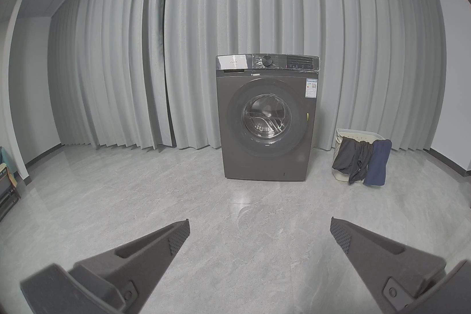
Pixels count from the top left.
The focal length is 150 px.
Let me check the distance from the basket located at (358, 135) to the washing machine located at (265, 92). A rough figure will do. 86 cm
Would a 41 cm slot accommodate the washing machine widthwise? Nope
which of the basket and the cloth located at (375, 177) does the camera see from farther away The basket
